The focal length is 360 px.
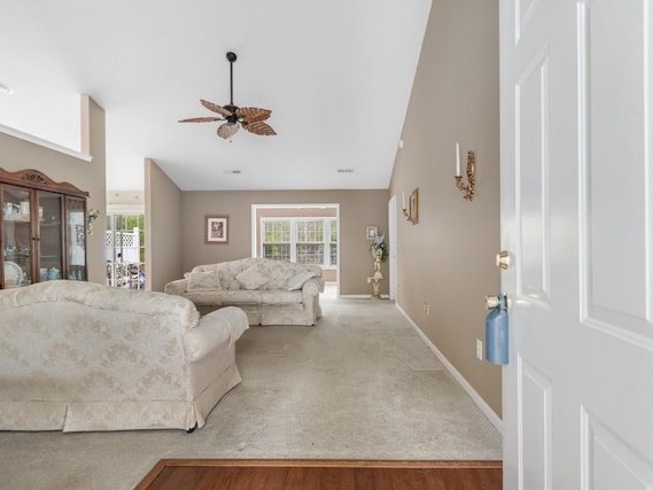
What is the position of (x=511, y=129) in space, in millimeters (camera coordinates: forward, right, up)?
(986, 515, 322)

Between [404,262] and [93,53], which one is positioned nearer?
[93,53]

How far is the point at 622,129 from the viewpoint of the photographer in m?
0.54

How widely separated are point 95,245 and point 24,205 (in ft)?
4.12

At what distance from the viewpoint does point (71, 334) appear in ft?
6.73

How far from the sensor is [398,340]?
4.10m

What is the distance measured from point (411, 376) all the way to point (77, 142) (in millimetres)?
6121

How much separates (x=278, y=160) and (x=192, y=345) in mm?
5075

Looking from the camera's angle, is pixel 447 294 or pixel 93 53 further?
pixel 93 53

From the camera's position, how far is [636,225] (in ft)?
1.67

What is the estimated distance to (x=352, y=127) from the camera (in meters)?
5.64

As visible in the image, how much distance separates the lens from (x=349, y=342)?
4.06 metres

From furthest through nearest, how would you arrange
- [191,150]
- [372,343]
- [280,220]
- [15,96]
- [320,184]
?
[280,220]
[320,184]
[191,150]
[15,96]
[372,343]

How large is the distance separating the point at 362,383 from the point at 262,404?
79 cm

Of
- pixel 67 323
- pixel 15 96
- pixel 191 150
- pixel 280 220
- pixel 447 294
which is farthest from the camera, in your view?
pixel 280 220

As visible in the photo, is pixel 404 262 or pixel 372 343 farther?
pixel 404 262

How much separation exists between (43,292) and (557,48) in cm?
250

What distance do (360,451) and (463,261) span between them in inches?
58.3

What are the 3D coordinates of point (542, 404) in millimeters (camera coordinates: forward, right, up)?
(803, 491, -363)

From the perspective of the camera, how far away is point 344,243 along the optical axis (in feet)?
25.6

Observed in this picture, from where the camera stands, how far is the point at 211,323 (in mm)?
2254

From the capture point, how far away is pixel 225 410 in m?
2.41

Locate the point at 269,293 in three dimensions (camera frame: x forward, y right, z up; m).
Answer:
(5.08, -0.79, -0.67)
